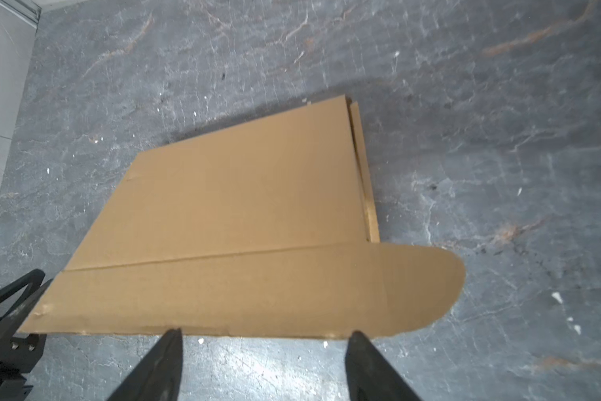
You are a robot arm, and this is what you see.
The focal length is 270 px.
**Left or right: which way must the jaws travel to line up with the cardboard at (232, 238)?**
It's left for the cardboard.

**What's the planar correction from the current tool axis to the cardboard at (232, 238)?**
The gripper should go 22 millimetres to the left and 29 millimetres down.

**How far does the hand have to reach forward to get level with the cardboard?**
Something like 98 millimetres.

